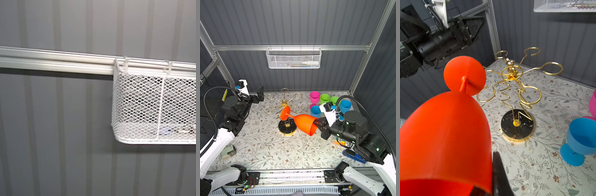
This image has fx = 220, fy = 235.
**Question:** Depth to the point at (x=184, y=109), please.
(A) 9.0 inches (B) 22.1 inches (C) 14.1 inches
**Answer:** C

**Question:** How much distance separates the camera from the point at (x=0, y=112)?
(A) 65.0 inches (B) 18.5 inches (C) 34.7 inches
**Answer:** B

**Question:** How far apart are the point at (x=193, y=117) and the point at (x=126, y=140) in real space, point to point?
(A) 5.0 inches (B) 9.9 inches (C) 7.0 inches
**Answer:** A

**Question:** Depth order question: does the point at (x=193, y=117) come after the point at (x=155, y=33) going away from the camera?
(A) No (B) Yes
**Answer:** A

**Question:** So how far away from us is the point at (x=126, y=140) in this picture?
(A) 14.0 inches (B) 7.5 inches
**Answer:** A

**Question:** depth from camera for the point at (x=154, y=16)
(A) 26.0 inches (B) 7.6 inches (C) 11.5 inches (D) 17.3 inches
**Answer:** D

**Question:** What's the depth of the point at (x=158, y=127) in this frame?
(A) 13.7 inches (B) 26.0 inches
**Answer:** A

